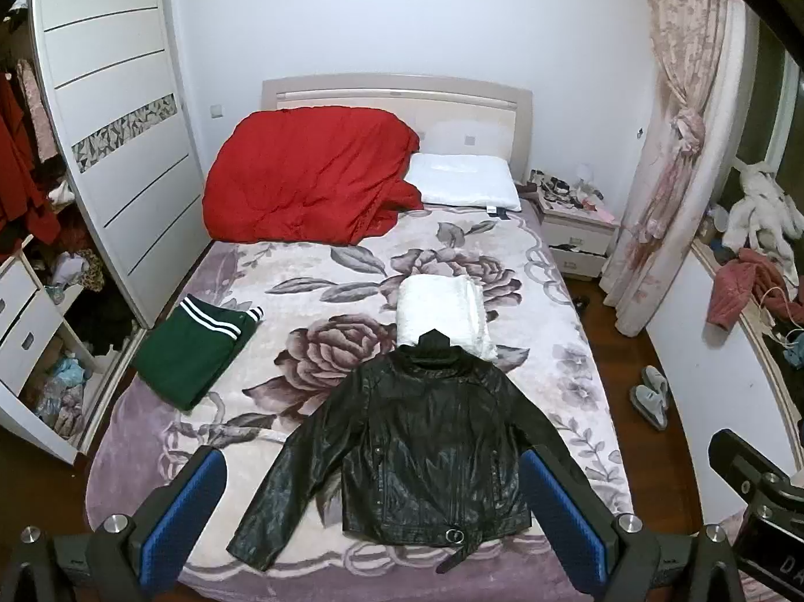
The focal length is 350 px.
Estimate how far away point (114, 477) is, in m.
0.718
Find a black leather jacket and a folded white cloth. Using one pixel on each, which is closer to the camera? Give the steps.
Black leather jacket: at (419, 454), depth: about 73.3 cm
Folded white cloth: at (443, 310), depth: about 92.8 cm
Compare the depths: 73.3 < 92.8
Closer to the camera: black leather jacket
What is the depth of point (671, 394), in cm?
122.8
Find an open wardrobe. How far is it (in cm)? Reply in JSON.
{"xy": [96, 143], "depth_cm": 101.7}
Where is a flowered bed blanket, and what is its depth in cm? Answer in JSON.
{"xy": [309, 274], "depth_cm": 117.6}
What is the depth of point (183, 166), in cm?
168.7
